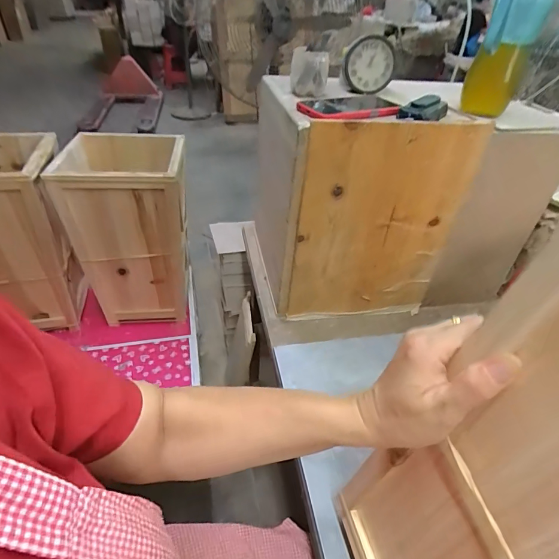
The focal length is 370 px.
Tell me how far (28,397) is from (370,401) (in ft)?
0.786

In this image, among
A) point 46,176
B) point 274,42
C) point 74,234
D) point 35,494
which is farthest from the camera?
point 274,42

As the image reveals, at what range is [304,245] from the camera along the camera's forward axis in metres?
0.618

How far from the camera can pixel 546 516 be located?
21.7cm

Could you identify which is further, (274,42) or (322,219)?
(274,42)

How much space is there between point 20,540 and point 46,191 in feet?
2.326

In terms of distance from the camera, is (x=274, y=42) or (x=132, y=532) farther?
(x=274, y=42)

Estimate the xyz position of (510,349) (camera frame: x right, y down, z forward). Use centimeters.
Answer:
(14.5, 4.4, 23.0)

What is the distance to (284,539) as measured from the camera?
0.496m

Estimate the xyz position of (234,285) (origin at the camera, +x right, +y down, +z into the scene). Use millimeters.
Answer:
(-147, 20, 1190)

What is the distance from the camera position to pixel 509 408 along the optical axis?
0.237m

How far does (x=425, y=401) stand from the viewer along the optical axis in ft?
0.847

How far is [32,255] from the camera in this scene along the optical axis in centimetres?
80.1

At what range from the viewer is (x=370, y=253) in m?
0.641

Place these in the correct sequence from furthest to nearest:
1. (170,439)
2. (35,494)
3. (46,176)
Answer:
1. (46,176)
2. (170,439)
3. (35,494)

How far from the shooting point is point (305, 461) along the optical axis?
0.494 metres

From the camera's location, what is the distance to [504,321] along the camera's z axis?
0.232 meters

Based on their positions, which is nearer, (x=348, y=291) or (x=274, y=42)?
(x=348, y=291)

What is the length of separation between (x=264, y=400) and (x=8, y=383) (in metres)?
0.198

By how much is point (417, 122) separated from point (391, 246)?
0.675 feet

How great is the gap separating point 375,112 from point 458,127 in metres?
0.121

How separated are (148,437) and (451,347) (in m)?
0.259

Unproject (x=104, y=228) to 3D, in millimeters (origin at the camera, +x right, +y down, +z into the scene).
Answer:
(-382, -110, 800)
